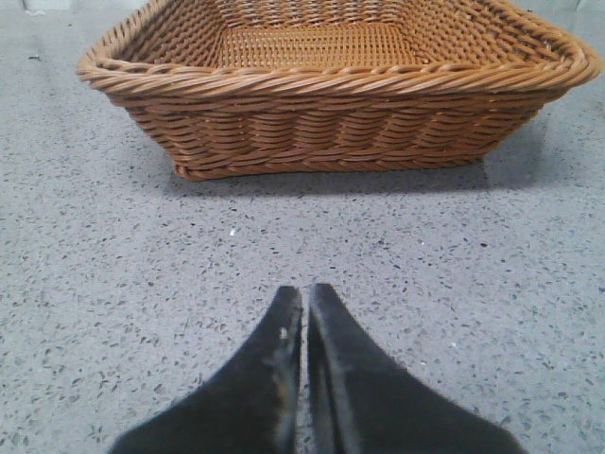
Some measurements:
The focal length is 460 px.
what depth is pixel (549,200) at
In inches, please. approximately 9.3 inches
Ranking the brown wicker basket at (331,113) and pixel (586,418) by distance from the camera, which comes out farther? the brown wicker basket at (331,113)
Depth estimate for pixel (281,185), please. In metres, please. approximately 0.250 metres
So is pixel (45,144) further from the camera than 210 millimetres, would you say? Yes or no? yes
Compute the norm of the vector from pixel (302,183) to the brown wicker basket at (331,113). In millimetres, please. approximately 49 millimetres
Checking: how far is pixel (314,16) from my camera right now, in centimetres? approximately 47.5 centimetres
